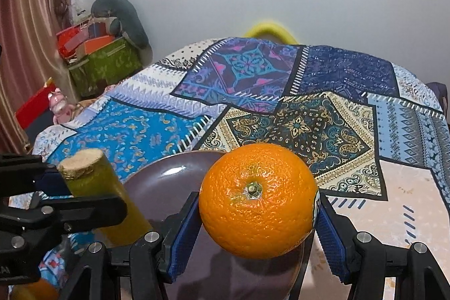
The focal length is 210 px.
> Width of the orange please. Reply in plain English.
The true width of the orange is 2.2 inches.
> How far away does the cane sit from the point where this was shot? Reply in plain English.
From the lens, the cane is about 3.3 inches away.
